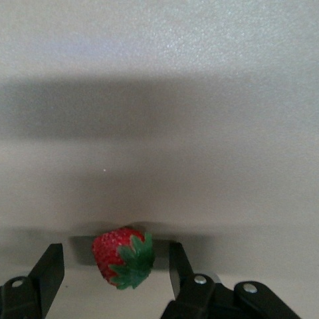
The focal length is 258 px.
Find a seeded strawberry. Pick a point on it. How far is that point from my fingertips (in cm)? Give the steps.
Where the fingertips would meet: pixel (116, 254), depth: about 16.4 cm
Seeded strawberry: pixel (121, 258), depth: about 13.4 cm
Forward = object depth - fingertip depth = 13.4 - 16.4 = -3.0 cm
Right of the fingertips: about 0.5 cm
Down from the fingertips: about -0.8 cm
Straight-line distance = sqrt(forward^2 + right^2 + down^2) = sqrt((-3.0)^2 + 0.5^2 + (-0.8)^2) = 3.1 cm
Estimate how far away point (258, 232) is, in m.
0.142
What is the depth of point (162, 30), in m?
0.114
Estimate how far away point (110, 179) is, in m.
0.140
